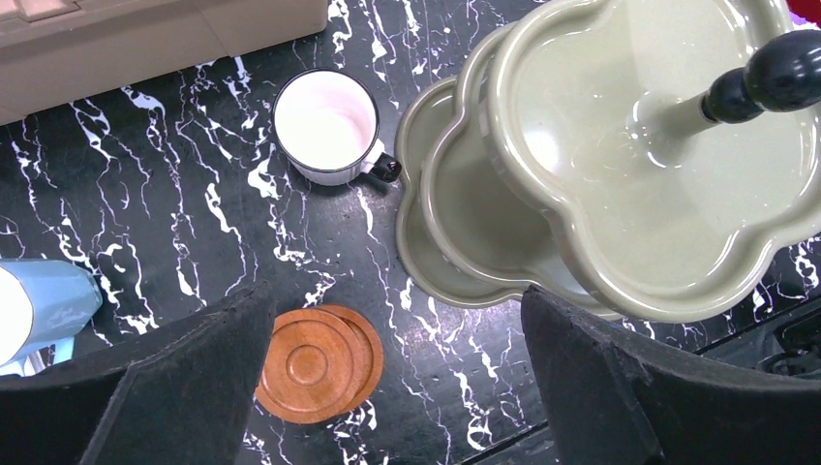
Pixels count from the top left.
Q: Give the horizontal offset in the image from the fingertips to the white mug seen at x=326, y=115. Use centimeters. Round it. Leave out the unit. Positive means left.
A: 6
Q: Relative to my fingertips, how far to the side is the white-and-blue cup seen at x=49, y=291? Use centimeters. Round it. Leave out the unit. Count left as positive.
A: 28
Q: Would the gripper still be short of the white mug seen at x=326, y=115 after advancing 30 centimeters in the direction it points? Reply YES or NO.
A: NO
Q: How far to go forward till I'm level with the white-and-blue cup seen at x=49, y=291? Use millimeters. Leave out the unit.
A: 95
